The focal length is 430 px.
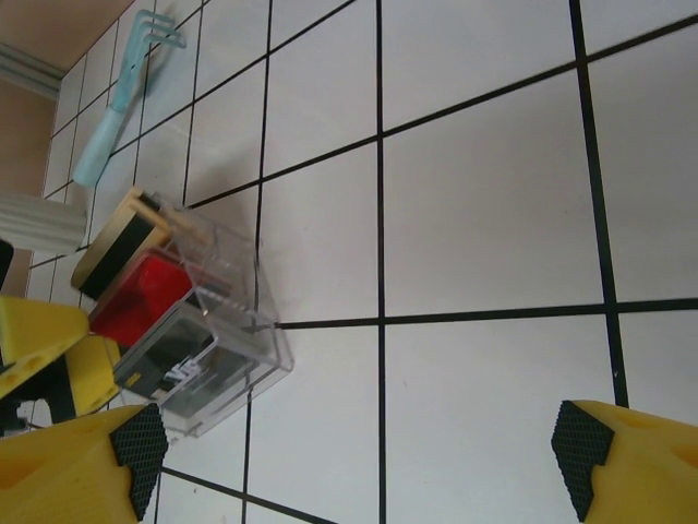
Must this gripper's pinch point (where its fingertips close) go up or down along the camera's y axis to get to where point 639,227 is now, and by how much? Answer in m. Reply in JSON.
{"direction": "up", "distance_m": 0.048}

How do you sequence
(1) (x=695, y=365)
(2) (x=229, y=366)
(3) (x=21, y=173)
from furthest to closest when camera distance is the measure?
1. (3) (x=21, y=173)
2. (2) (x=229, y=366)
3. (1) (x=695, y=365)

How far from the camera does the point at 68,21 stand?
1.919ft

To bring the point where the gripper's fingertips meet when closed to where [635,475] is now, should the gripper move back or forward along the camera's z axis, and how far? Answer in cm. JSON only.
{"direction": "back", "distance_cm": 2.6}

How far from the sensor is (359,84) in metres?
0.252

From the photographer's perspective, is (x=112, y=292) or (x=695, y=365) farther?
(x=112, y=292)

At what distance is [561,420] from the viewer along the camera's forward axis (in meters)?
0.090

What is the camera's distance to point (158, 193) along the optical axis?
1.283ft

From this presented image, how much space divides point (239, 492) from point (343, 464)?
8.6cm

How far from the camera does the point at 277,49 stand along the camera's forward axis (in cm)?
31.3

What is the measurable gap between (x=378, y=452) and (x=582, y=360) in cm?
10.1

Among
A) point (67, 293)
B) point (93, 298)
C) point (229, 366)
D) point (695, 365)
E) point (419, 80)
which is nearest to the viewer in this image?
point (695, 365)

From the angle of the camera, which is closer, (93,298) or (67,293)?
(93,298)

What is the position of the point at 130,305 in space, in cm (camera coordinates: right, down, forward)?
(-12.5, 2.2, 24.6)

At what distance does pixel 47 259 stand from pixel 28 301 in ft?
1.411

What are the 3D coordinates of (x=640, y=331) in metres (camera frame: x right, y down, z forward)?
(0.100, 0.022, 0.147)

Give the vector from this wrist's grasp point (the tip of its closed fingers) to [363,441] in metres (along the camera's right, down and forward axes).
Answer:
(0.005, 0.051, 0.116)

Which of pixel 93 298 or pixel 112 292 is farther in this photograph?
pixel 93 298

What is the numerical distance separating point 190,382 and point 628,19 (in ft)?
0.904

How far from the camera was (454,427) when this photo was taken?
7.18 inches

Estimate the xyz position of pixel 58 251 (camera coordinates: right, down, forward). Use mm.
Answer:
(-333, -17, 489)

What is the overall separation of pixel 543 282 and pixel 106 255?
0.248m

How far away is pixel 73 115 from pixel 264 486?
0.592m

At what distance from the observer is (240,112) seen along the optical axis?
1.074 ft

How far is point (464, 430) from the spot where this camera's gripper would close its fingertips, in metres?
0.104

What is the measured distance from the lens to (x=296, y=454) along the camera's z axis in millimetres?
235

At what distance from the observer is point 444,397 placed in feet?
0.614
